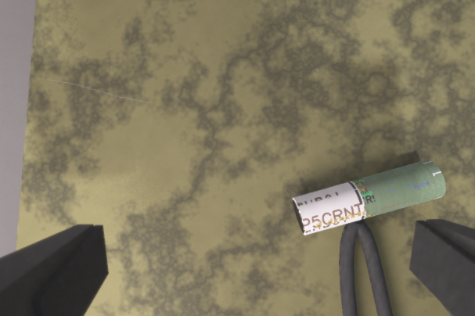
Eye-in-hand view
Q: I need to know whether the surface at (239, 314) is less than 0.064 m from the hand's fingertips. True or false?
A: False.
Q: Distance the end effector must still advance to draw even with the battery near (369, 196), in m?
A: Depth-wise, along the approach, the battery near (369, 196) lies in front of the fingers by 0.047 m.
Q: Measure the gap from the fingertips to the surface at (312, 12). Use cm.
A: Distance from the claw tips to the surface at (312, 12) is estimated at 12.6 cm.
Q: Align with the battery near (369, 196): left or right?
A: The battery near (369, 196) is positioned to the gripper's right.
